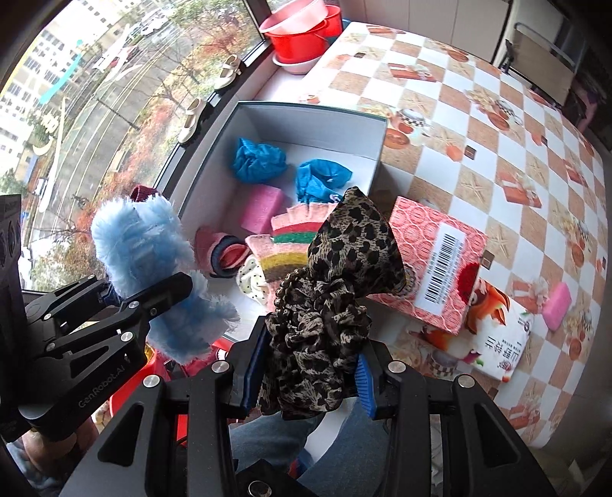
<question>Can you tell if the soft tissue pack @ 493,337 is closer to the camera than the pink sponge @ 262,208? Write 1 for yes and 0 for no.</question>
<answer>1</answer>
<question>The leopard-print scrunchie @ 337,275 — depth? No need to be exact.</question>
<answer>~109 millimetres</answer>
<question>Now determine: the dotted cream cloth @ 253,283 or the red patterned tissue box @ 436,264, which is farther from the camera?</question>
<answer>the dotted cream cloth</answer>
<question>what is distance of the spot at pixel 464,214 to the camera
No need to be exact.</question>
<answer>~277 millimetres</answer>
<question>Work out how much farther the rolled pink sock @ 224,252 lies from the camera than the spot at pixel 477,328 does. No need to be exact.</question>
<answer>~83 millimetres</answer>
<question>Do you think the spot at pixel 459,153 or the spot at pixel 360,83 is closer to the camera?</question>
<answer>the spot at pixel 459,153</answer>
